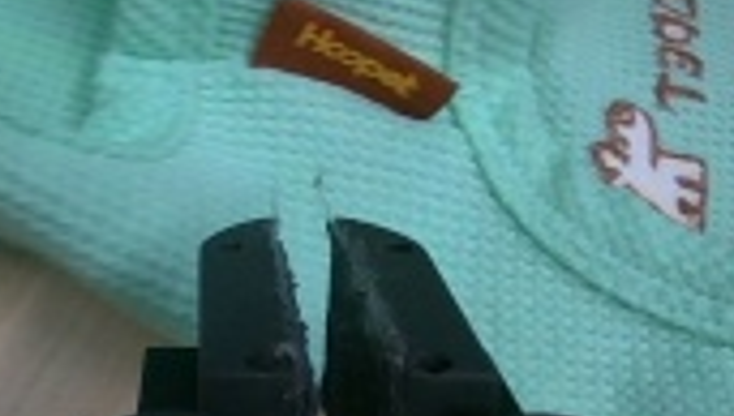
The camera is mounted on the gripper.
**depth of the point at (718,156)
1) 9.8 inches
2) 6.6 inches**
2)

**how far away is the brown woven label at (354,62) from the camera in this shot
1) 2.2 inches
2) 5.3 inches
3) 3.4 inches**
2)

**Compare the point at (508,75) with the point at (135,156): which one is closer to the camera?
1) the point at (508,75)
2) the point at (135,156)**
2)

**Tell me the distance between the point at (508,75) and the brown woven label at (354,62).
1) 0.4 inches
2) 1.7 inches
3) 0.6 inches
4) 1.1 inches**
4)

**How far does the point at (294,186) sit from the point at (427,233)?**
0.8 inches

